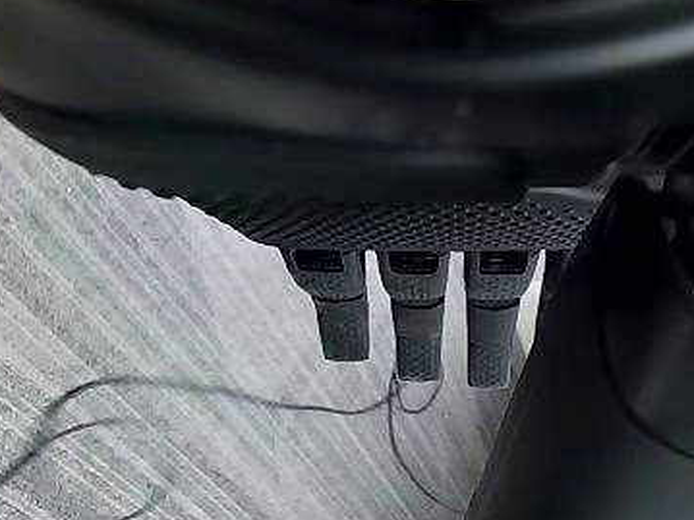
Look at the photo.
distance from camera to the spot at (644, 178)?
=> ~59 mm.
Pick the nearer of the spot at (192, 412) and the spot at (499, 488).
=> The spot at (499, 488).
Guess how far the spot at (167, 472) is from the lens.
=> ~851 mm.
